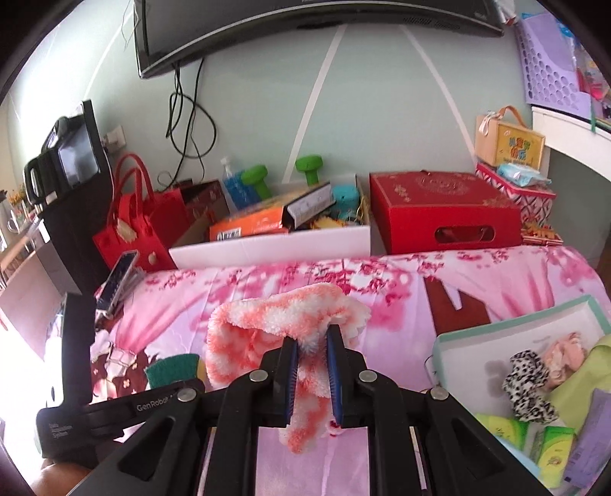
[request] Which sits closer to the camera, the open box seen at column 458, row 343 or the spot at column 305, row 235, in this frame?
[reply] open box seen at column 458, row 343
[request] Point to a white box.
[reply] column 267, row 244
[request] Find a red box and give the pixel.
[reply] column 443, row 214
